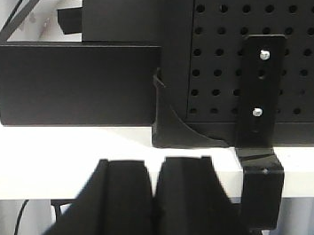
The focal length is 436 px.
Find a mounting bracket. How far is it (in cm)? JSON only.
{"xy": [263, 96], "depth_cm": 32.8}
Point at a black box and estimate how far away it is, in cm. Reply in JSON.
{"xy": [80, 73], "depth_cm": 35.2}
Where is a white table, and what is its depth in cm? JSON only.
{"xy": [13, 149], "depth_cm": 34.3}
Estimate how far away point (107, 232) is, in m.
0.08
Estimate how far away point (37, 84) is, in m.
0.35
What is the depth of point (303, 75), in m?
0.33
